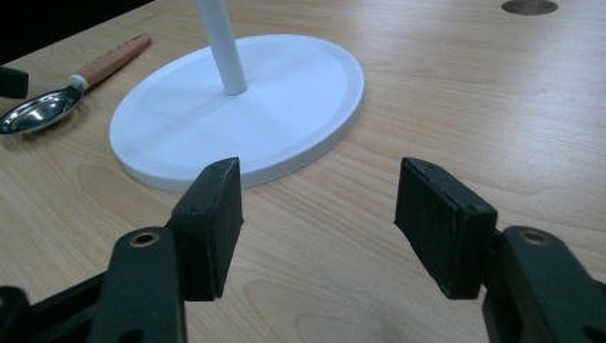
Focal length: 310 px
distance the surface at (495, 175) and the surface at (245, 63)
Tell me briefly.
About 22.5 centimeters apart.
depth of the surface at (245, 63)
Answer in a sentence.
The camera is 29.1 centimeters from the surface at (245, 63).
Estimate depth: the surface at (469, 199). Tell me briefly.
Roughly 7.6 centimeters from the viewpoint.
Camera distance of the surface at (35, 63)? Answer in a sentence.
I'd say 40.1 centimeters.
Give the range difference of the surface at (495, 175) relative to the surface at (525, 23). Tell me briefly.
Approximately -12.3 centimeters.
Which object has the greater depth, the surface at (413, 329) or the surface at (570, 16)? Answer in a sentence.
The farther one is the surface at (570, 16).
